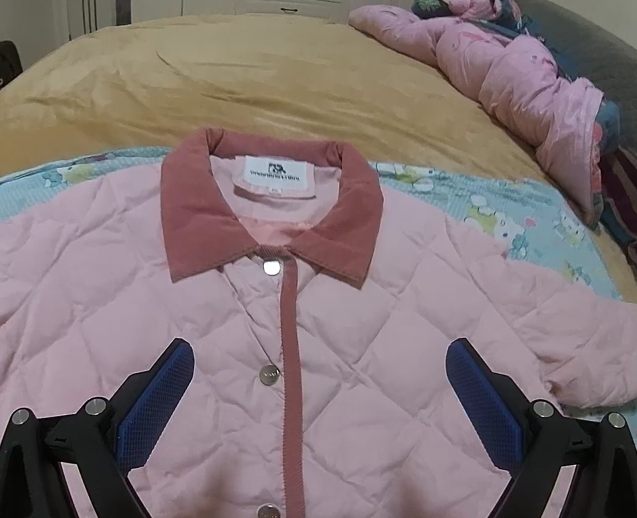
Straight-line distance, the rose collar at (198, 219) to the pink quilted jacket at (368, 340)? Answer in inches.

That's roughly 6.9 inches.

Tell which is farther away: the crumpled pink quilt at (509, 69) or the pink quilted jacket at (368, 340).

I'd go with the crumpled pink quilt.

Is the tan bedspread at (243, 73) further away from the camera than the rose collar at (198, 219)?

yes

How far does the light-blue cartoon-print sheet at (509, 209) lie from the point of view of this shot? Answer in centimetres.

It's roughly 42.6 centimetres from the lens.

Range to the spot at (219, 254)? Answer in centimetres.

That's 24.7 centimetres.

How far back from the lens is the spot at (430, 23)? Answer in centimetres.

Somewhere near 86.2 centimetres.

